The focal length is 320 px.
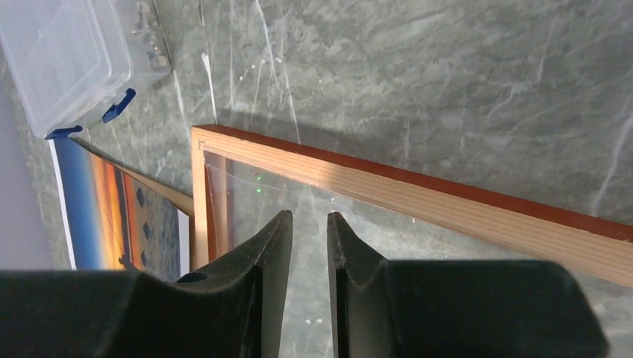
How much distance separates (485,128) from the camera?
13.4cm

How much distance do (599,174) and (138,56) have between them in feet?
0.867

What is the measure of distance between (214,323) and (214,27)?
20.7 cm

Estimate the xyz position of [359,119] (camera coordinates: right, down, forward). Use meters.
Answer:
(0.019, -0.030, 0.166)

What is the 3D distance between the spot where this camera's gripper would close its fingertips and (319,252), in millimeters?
60

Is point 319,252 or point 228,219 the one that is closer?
point 319,252

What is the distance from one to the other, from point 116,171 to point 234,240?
172mm

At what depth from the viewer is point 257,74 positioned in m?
0.198

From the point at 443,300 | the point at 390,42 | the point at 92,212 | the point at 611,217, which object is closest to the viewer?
the point at 443,300

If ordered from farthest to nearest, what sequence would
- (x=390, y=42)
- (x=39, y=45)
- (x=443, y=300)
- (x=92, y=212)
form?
(x=92, y=212)
(x=39, y=45)
(x=390, y=42)
(x=443, y=300)

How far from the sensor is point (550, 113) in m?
0.120

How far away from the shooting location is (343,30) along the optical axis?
16.0cm

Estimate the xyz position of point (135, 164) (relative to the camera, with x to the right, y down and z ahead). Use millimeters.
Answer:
(-181, -13, 312)

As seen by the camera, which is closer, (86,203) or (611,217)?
(611,217)

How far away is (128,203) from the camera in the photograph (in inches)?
13.03

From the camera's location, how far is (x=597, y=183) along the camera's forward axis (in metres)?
0.117

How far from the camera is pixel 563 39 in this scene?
0.372ft

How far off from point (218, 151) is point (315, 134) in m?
0.067

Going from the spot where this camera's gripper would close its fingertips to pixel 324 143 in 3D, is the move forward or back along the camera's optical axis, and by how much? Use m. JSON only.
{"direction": "forward", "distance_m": 0.032}

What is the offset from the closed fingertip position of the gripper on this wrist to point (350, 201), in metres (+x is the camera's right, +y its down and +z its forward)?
(0.021, -0.006, 0.031)

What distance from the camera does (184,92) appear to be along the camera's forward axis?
0.242 metres

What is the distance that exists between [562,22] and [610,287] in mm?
100

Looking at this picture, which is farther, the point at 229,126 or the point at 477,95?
the point at 229,126

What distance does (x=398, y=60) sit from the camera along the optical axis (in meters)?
0.148

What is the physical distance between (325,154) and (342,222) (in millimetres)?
60

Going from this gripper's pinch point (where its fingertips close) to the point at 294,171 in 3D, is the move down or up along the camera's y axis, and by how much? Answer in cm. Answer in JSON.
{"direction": "up", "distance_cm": 2.2}

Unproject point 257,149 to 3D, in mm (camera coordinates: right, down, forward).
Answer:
(-37, -16, 187)
